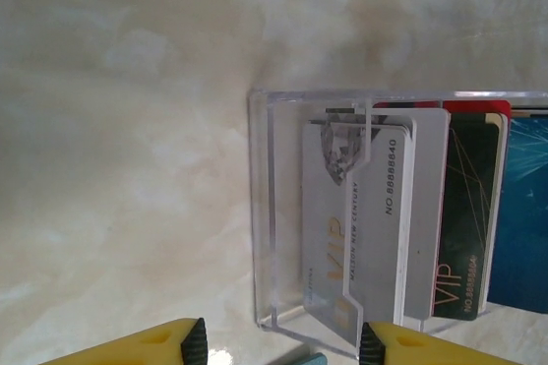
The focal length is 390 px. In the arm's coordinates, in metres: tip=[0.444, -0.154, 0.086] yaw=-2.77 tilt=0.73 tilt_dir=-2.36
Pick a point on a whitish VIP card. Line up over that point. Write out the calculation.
Whitish VIP card: at (361, 224)
Where the gripper would land: (170, 262)
Error right in the image ≈ 0.057 m
Error up in the image ≈ 0.014 m
Image right, in the arm's axes = (cos(yaw), sin(yaw)) = (cos(-2.77), sin(-2.77)) = (-0.932, -0.363)
Image up, in the arm's axes = (-sin(yaw), cos(yaw)) = (0.363, -0.932)
Move = error right × image right + error up × image up = 0.057 × (-0.932, -0.363) + 0.014 × (0.363, -0.932) = (-0.048, -0.034) m
New position = tip + move = (0.444, -0.154) + (-0.048, -0.034) = (0.396, -0.188) m
Length of the move = √((-0.048)² + (-0.034)²) = 0.059 m
Lined up already (within 0.02 m)? 0.059 ≥ 0.02, so no
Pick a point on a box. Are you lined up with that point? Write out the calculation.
Box: at (264, 205)
Where the gripper would land: (170, 262)
Error right in the image ≈ 0.042 m
Error up in the image ≈ 0.017 m
Image right, in the arm's axes = (cos(yaw), sin(yaw)) = (cos(-2.77), sin(-2.77)) = (-0.932, -0.363)
Image up, in the arm's axes = (-sin(yaw), cos(yaw)) = (0.363, -0.932)
Move = error right × image right + error up × image up = 0.042 × (-0.932, -0.363) + 0.017 × (0.363, -0.932) = (-0.033, -0.031) m
New position = tip + move = (0.444, -0.154) + (-0.033, -0.031) = (0.411, -0.185) m
Length of the move = √((-0.033)² + (-0.031)²) = 0.045 m
Lined up (within 0.02 m)? 0.045 ≥ 0.02, so no
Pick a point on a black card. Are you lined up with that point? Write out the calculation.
Black card: at (469, 214)
Where the gripper would land: (170, 262)
Error right in the image ≈ 0.103 m
Error up in the image ≈ 0.016 m
Image right, in the arm's axes = (cos(yaw), sin(yaw)) = (cos(-2.77), sin(-2.77)) = (-0.932, -0.363)
Image up, in the arm's axes = (-sin(yaw), cos(yaw)) = (0.363, -0.932)
Move = error right × image right + error up × image up = 0.103 × (-0.932, -0.363) + 0.016 × (0.363, -0.932) = (-0.090, -0.052) m
New position = tip + move = (0.444, -0.154) + (-0.090, -0.052) = (0.354, -0.206) m
Length of the move = √((-0.090)² + (-0.052)²) = 0.104 m
Lined up (within 0.02 m)? 0.104 ≥ 0.02, so no
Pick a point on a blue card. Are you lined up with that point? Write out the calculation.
Blue card: at (533, 214)
Where the gripper would land: (170, 262)
Error right in the image ≈ 0.129 m
Error up in the image ≈ 0.014 m
Image right, in the arm's axes = (cos(yaw), sin(yaw)) = (cos(-2.77), sin(-2.77)) = (-0.932, -0.363)
Image up, in the arm's axes = (-sin(yaw), cos(yaw)) = (0.363, -0.932)
Move = error right × image right + error up × image up = 0.129 × (-0.932, -0.363) + 0.014 × (0.363, -0.932) = (-0.115, -0.060) m
New position = tip + move = (0.444, -0.154) + (-0.115, -0.060) = (0.329, -0.214) m
Length of the move = √((-0.115)² + (-0.060)²) = 0.130 m
Lined up (within 0.02 m)? 0.130 ≥ 0.02, so no
